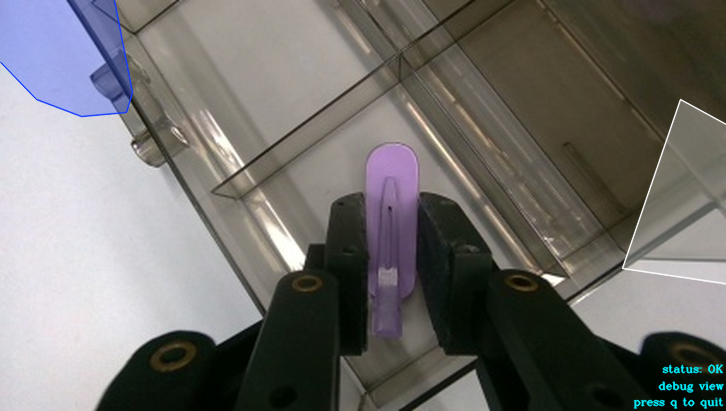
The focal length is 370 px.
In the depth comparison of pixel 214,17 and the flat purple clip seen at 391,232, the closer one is the flat purple clip seen at 391,232.
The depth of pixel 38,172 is 12.8 cm.
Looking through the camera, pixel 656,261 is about 10.7 cm away.
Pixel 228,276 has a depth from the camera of 11.9 cm.
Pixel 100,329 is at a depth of 12.1 cm.
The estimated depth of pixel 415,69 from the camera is 11.6 cm.
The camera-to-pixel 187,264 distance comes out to 12.0 cm.
